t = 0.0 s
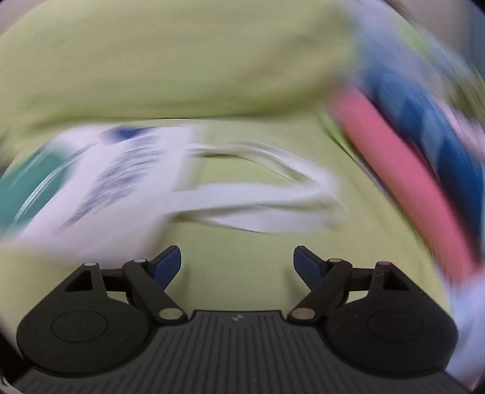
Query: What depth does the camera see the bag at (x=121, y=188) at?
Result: 25.4 cm
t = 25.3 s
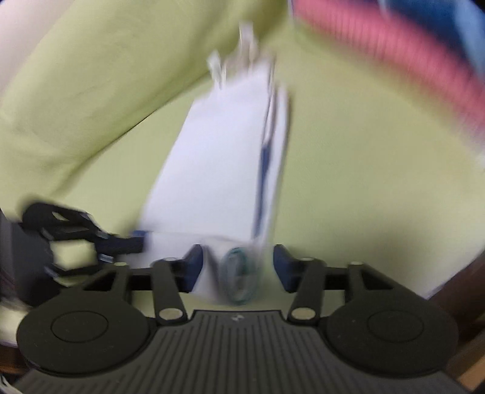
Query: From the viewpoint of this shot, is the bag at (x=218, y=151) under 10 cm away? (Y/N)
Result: N
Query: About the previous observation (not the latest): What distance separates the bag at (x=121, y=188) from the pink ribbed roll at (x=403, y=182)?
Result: 41.9 cm
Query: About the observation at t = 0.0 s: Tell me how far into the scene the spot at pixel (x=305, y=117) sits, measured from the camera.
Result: 56.5 cm
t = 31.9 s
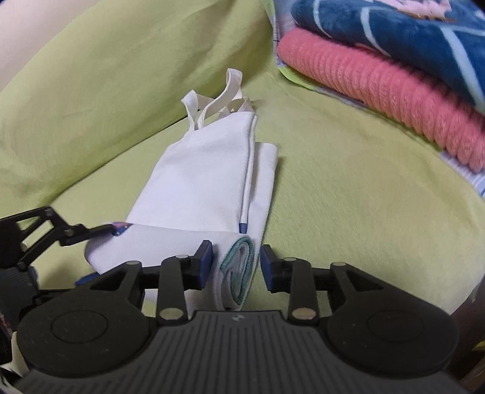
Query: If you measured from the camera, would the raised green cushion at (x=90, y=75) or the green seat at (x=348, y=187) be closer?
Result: the green seat
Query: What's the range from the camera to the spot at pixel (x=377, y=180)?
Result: 19.6 cm
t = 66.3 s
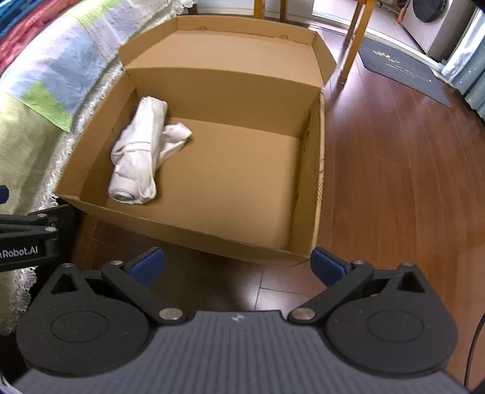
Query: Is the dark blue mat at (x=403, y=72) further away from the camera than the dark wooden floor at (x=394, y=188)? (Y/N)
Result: Y
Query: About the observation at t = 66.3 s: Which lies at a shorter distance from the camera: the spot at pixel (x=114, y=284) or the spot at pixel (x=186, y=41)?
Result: the spot at pixel (x=114, y=284)
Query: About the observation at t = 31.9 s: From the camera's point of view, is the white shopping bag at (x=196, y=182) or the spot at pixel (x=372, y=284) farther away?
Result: the white shopping bag at (x=196, y=182)
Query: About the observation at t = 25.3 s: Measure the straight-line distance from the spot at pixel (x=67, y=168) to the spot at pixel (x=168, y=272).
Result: 77.8 cm
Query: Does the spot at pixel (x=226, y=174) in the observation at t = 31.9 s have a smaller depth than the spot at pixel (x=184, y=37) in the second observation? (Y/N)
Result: Y
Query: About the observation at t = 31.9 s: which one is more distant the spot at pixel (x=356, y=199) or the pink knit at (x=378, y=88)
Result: the pink knit at (x=378, y=88)
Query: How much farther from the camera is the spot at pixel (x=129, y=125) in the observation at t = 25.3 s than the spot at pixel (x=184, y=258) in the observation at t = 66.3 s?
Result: 11.1 cm
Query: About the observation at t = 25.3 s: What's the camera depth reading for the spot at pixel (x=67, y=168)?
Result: 60.9 cm
